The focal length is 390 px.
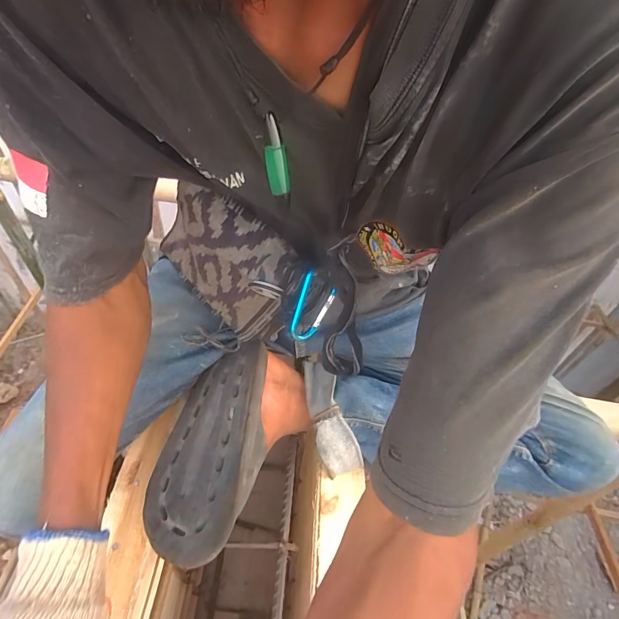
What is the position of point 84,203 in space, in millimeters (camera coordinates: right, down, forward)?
(-155, -73, 265)

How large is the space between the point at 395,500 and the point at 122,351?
0.247 m

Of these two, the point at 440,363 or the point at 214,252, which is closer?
the point at 440,363

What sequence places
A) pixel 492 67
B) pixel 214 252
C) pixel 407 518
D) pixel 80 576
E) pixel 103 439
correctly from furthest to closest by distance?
pixel 214 252 → pixel 103 439 → pixel 80 576 → pixel 407 518 → pixel 492 67

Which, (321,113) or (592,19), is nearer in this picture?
(592,19)

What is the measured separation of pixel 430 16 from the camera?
15.6 centimetres

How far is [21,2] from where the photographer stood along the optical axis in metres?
0.183

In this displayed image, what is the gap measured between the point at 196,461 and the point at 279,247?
0.777 feet

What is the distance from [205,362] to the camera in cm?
46.0

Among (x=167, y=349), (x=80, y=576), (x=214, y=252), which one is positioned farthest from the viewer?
(x=167, y=349)

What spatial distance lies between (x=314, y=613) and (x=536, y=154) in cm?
26.2

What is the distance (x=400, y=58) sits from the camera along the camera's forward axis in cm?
16.7

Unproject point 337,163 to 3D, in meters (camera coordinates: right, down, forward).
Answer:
(0.016, -0.085, 0.225)

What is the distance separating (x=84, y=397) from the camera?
0.958ft

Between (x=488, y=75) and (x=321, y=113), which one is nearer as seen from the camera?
(x=488, y=75)

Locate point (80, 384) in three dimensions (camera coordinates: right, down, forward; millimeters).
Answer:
(-175, 57, 295)

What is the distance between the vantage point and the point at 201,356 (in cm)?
45.8

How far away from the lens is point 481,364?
0.173 m

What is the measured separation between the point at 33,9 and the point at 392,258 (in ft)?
0.802

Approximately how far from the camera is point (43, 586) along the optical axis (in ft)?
0.753

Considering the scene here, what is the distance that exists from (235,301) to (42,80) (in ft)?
0.849

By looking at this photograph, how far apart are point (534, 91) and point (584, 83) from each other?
0.015 metres

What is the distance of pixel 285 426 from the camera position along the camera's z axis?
0.467 metres
